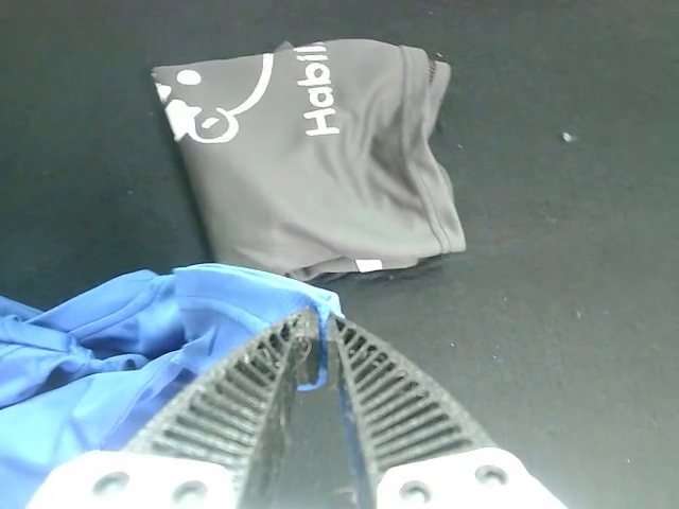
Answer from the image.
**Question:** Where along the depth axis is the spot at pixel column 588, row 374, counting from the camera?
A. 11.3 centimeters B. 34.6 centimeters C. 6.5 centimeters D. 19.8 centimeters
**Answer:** B. 34.6 centimeters

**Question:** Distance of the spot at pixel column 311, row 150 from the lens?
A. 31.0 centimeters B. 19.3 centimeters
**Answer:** A. 31.0 centimeters

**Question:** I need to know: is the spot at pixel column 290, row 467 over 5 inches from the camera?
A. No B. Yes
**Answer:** B. Yes

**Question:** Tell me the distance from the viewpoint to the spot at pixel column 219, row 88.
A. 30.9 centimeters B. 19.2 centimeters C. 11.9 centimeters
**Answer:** A. 30.9 centimeters

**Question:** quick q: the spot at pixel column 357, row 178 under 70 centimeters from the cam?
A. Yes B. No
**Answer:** A. Yes

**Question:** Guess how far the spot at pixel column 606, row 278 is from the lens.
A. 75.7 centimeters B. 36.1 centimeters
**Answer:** B. 36.1 centimeters

